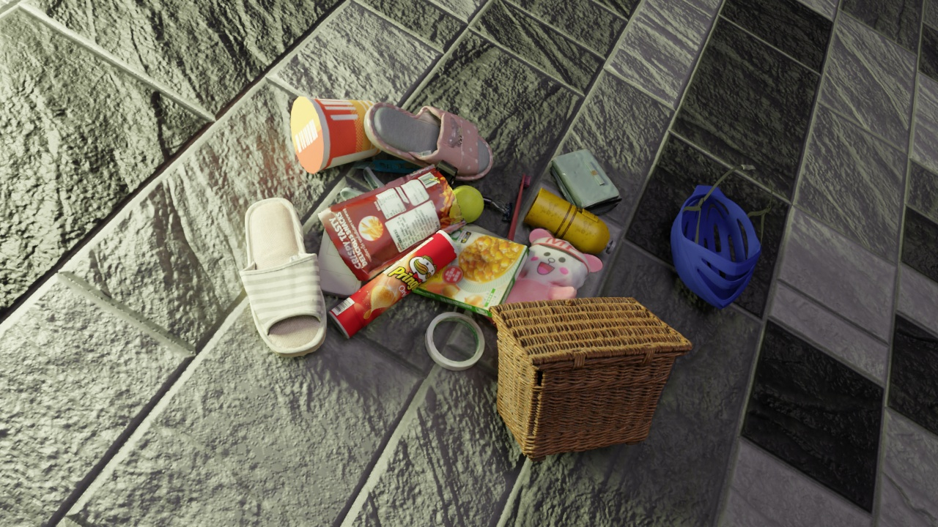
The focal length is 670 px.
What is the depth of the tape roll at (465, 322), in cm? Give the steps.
Edges: (424, 341), (485, 341)
Actual span parallel to the image plane ≈ 9.5 cm
Span in pixels = 485 - 424 = 61 px
Depth = focal length × actual span / span in pixels = 670 × 9.5 / 61 = 104.3 cm
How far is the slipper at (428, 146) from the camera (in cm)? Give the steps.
Edges: (365, 114), (493, 161)
Actual span parallel to the image plane ≈ 23.6 cm
Span in pixels = √((493 - 365)² + (161 - 114)²) = 136 px
Depth = focal length × actual span / span in pixels = 670 × 23.6 / 136 = 116.3 cm
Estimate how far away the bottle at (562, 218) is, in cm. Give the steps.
Edges: (530, 205), (607, 245)
Actual span parallel to the image plane ≈ 15.6 cm
Span in pixels = √((607 - 530)² + (245 - 205)²) = 87 px
Depth = focal length × actual span / span in pixels = 670 × 15.6 / 87 = 120.1 cm
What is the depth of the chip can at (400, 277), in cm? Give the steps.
Edges: (337, 326), (452, 240)
Actual span parallel to the image plane ≈ 22.0 cm
Span in pixels = √((452 - 337)² + (326 - 240)²) = 144 px
Depth = focal length × actual span / span in pixels = 670 × 22.0 / 144 = 102.4 cm
